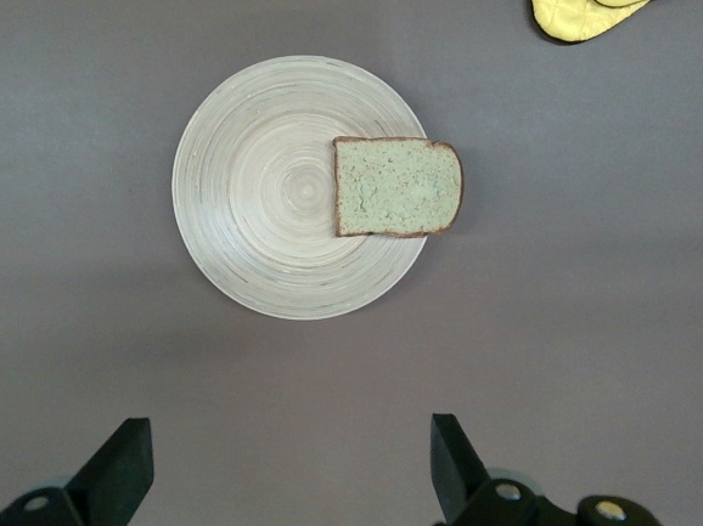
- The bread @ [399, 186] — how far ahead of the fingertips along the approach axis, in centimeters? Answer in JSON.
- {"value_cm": 36.9}
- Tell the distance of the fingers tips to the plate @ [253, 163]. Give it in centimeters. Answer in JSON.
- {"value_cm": 43.2}
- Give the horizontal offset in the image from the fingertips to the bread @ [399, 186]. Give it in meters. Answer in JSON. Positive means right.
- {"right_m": 0.094}
